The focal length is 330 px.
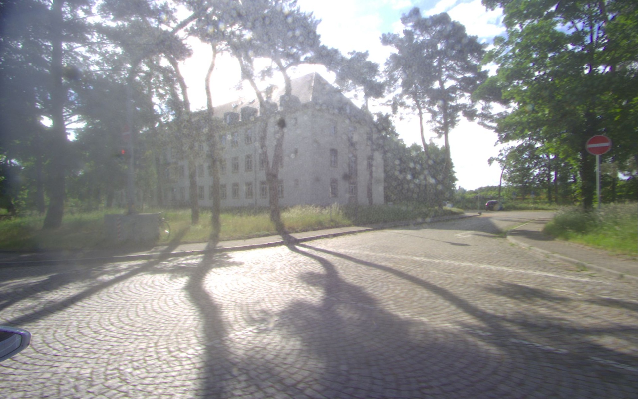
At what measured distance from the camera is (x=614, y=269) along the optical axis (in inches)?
276

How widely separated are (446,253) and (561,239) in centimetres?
519

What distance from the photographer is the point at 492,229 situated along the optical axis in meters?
18.4

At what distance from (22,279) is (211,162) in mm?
9565

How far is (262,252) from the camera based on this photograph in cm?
1041

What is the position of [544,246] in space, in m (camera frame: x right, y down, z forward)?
(7.35, 1.28, 10.63)

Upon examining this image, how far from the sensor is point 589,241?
998cm

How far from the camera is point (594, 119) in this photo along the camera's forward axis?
13.8m

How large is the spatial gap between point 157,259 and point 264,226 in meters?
6.33

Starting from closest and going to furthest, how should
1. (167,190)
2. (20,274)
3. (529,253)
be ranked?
(20,274), (529,253), (167,190)

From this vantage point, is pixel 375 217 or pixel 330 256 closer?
pixel 330 256

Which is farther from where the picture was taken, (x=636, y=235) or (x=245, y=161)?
(x=245, y=161)

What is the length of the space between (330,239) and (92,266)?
27.6 ft

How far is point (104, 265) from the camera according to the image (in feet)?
27.3

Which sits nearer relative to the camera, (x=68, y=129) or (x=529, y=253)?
(x=529, y=253)

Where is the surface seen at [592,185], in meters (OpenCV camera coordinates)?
(12.01, -0.87, 14.35)

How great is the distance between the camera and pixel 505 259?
8.73 meters

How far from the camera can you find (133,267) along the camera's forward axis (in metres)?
7.95

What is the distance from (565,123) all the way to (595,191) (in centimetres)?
332

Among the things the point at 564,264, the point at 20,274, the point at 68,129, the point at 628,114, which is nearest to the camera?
the point at 20,274

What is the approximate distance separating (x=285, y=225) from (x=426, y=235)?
6.70 metres

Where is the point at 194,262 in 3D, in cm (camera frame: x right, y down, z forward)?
(-331, 144, 862)

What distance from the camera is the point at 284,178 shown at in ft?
130
